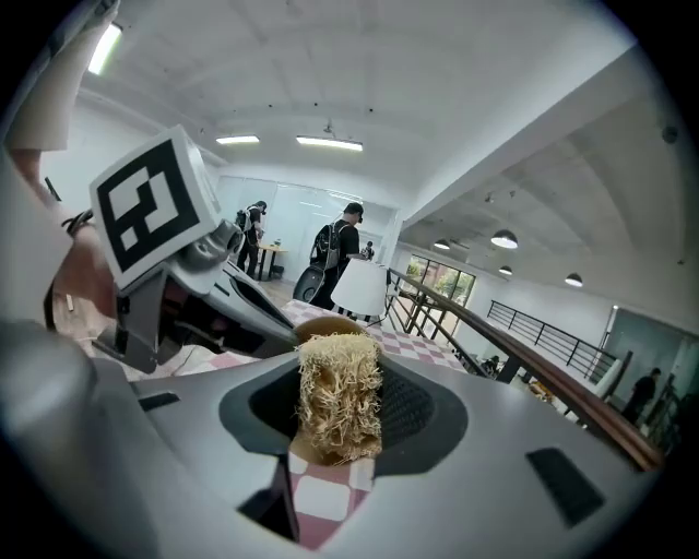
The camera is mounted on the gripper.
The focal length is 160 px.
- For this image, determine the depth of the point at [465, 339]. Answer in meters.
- Approximately 5.238 m.
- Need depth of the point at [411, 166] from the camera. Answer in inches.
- Approximately 121.1 in.
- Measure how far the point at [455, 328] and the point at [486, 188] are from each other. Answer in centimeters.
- Approximately 532.1 cm.
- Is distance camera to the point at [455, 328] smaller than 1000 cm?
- Yep.
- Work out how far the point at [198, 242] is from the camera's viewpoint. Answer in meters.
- Approximately 0.075 m.
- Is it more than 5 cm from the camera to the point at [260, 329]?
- Yep.
